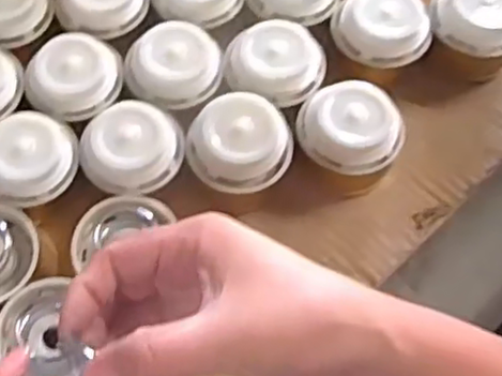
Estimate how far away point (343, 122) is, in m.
0.443
